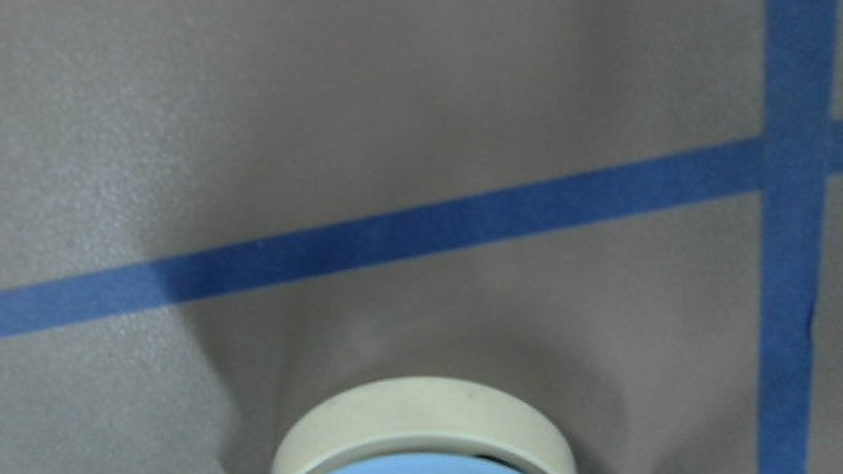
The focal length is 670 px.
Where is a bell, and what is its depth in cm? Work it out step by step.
Pixel: (426, 448)
Endpoints: (281, 444), (569, 444)
Apparent span = 569 - 281 = 288 px
Real span: about 5.7 cm
Depth = focal length * real span / apparent span = 670 * 5.7 / 288 = 13.3 cm
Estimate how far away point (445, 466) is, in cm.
11.6
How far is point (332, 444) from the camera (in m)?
0.125
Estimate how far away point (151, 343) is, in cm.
13.2
